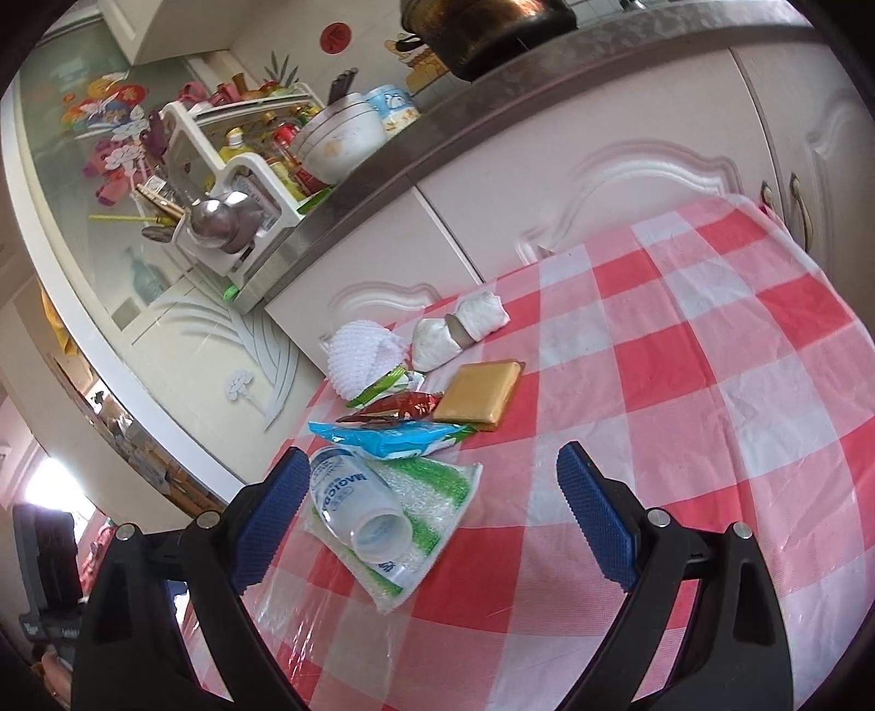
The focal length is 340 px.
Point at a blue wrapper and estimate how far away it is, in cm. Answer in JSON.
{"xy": [389, 441], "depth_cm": 18.7}
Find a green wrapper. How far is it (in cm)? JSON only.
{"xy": [383, 386], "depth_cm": 26.4}
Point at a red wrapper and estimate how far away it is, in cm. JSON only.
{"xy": [400, 408], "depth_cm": 22.5}
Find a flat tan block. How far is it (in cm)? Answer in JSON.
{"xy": [482, 397], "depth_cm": 23.3}
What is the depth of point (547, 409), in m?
0.199
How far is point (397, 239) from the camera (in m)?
0.409
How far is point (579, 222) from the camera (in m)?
0.320
